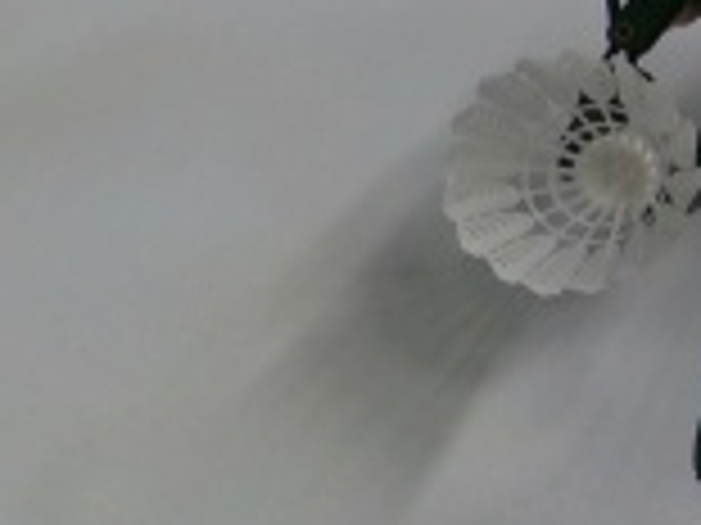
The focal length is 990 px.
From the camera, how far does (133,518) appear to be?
284 millimetres

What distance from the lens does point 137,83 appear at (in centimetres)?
46.0

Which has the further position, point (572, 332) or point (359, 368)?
point (572, 332)

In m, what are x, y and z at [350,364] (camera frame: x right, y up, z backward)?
(-0.002, -0.035, -0.346)

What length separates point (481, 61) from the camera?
0.517 meters

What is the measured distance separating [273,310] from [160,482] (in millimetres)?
86

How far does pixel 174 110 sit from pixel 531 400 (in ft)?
0.674

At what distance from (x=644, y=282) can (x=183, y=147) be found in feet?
0.627

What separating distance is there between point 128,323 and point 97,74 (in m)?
0.170

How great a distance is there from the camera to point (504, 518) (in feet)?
1.017

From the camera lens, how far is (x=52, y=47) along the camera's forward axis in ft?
1.560

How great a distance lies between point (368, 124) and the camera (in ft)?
1.512

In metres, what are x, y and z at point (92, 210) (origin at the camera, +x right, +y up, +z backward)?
(-0.104, 0.021, -0.386)

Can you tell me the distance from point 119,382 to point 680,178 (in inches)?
7.15

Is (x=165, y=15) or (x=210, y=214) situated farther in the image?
(x=165, y=15)

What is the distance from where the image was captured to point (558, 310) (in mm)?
385

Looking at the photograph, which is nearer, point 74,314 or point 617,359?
point 74,314

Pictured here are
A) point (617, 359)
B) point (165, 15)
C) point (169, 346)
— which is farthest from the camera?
point (165, 15)

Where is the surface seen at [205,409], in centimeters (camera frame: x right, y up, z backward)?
(-4.8, -4.8, -32.0)

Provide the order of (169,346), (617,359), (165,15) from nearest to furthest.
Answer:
(169,346), (617,359), (165,15)

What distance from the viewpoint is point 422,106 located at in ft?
1.568

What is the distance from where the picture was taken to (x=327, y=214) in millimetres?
405

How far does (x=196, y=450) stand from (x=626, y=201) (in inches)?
5.87
